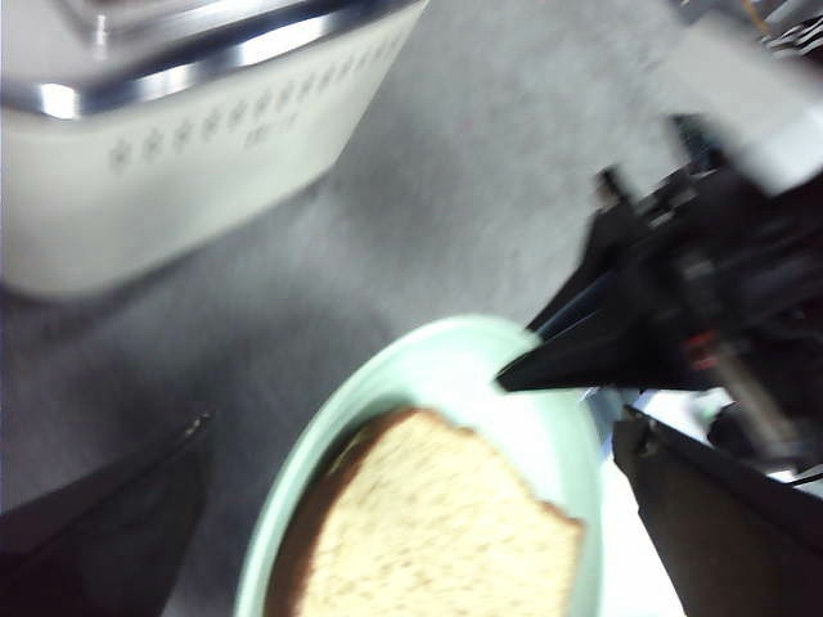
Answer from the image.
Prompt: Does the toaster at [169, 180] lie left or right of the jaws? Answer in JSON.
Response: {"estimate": "left"}

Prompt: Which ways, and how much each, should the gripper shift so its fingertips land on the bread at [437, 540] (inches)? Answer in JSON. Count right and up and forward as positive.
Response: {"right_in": 0.2, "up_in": -2.6, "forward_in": 1.4}

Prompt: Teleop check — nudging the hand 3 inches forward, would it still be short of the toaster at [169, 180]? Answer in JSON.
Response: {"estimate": true}

